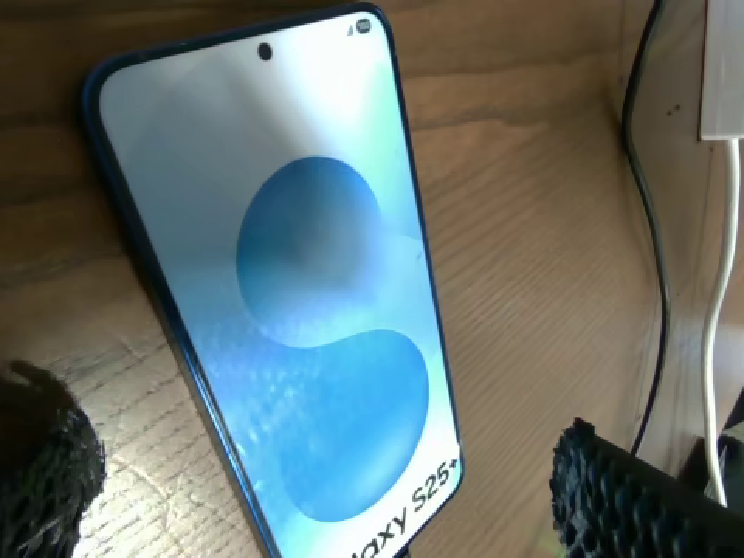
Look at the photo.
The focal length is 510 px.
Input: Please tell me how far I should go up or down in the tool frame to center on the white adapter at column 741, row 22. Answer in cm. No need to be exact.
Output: 8 cm up
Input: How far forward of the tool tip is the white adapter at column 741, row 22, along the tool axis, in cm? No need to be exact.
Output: 26 cm
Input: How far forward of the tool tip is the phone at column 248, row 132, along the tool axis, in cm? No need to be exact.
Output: 4 cm
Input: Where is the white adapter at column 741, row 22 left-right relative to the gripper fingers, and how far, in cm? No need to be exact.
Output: 24 cm to the right
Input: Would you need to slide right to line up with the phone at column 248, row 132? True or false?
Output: False
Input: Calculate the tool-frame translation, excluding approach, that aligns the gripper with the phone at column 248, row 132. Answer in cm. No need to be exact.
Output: 1 cm to the left and 5 cm up
